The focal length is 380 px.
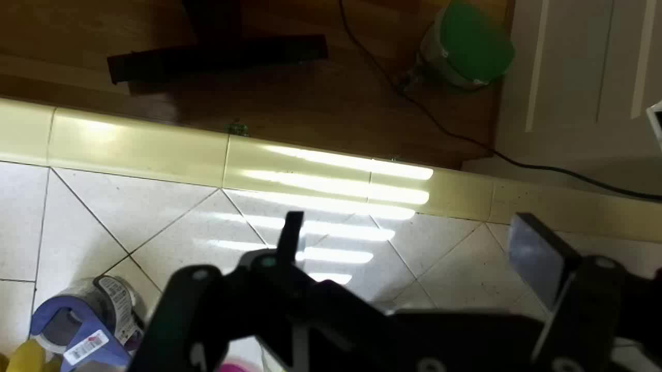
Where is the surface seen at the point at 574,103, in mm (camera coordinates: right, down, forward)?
(673, -236, 1058)

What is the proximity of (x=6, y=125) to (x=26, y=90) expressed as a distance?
3.270ft

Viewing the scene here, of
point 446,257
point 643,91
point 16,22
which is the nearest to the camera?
point 446,257

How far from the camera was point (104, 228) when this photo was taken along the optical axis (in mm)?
362

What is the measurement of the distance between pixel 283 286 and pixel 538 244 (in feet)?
0.311

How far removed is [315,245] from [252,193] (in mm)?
88

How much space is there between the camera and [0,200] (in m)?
0.341

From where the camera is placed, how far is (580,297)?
0.092 m

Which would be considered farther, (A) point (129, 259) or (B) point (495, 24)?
(B) point (495, 24)

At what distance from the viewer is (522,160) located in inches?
48.37

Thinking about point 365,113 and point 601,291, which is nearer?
point 601,291

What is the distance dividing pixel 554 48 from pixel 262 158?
1.170 m

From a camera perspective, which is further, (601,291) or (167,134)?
(167,134)

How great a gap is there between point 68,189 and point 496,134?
1.365 metres

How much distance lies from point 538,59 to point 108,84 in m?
1.359

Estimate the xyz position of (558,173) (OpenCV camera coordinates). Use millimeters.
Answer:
(621, -38, 1048)

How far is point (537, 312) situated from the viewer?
1.578ft

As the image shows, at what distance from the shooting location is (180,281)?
104 millimetres

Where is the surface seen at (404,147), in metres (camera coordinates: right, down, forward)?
(0.254, -0.144, 1.358)

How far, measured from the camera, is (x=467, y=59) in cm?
113.5

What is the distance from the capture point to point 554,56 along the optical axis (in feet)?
3.870

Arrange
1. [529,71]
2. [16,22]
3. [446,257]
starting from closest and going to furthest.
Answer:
[446,257]
[16,22]
[529,71]

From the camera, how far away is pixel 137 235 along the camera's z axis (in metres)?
0.369
